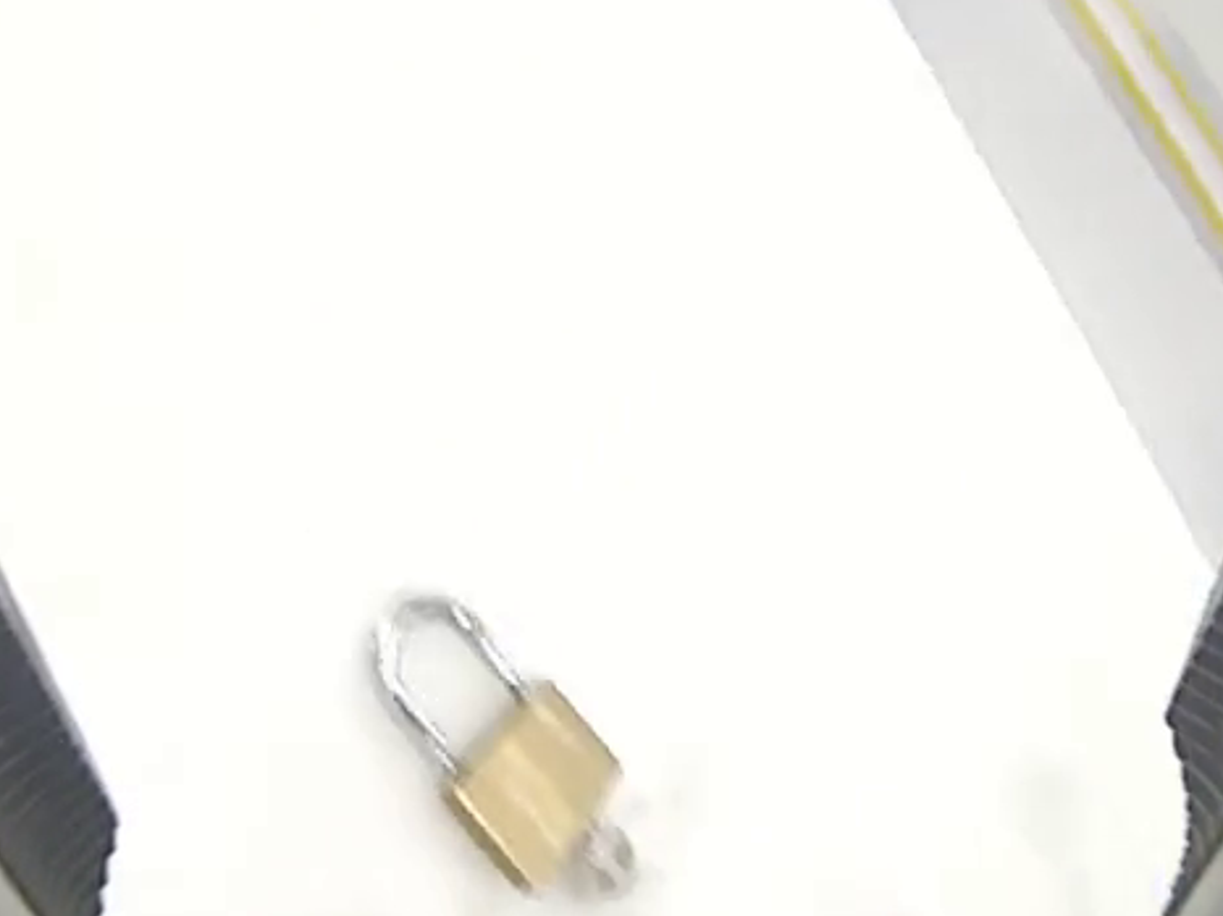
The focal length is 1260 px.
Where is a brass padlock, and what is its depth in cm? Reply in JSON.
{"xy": [531, 791], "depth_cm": 32.7}
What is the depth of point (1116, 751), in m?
0.528
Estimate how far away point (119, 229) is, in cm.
32.5
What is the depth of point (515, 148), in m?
0.434
